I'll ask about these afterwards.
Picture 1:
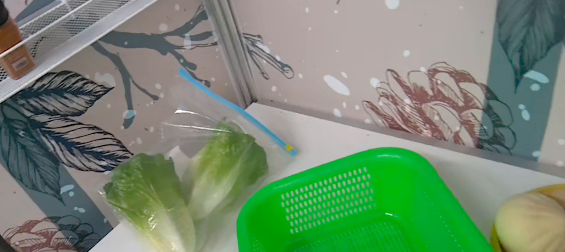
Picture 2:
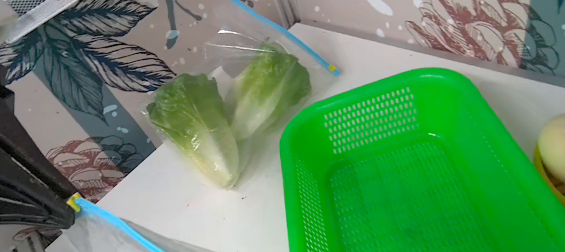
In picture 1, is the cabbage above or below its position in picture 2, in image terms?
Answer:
below
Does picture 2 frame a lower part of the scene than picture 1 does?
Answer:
yes
